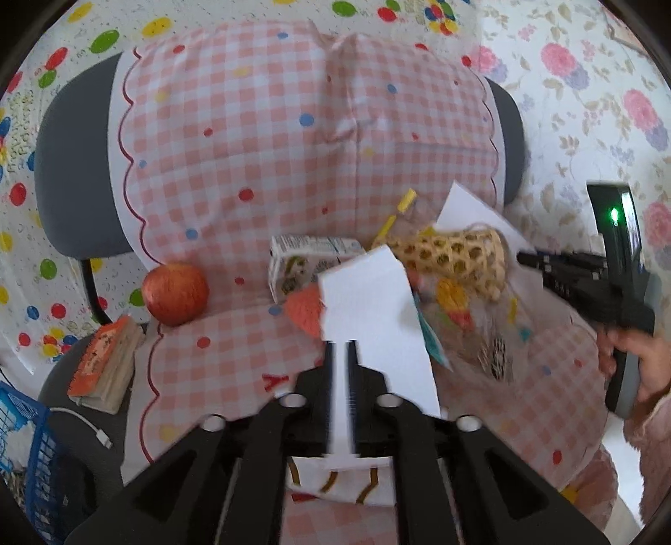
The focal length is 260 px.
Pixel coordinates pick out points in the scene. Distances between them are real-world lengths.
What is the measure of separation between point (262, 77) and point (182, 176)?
13.3 centimetres

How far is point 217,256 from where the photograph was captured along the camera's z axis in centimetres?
28.4

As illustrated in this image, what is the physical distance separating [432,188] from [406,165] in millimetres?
62

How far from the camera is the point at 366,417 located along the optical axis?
0.241 feet

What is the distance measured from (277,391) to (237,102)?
0.28 meters

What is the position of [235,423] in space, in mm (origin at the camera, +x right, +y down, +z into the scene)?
(-32, 43, 69)

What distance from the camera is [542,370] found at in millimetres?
208

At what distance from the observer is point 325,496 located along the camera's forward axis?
119 mm

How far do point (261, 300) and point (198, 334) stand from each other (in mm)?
85

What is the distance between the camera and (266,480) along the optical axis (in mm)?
45

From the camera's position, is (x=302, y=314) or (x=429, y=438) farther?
(x=302, y=314)

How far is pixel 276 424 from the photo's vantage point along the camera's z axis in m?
0.07

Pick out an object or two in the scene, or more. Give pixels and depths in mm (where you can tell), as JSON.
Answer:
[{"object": "basket", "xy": [457, 256], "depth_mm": 233}, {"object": "white-backed wrapper", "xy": [373, 310]}, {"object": "blue bin", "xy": [34, 458]}, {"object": "apple", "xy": [175, 294], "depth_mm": 234}]

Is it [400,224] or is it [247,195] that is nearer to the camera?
[247,195]

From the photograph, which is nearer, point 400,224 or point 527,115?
point 400,224

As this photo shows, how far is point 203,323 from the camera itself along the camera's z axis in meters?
0.26

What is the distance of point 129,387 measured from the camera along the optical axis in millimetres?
176

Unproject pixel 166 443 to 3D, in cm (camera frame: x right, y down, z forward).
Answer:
(-13.5, 12.4, 14.2)
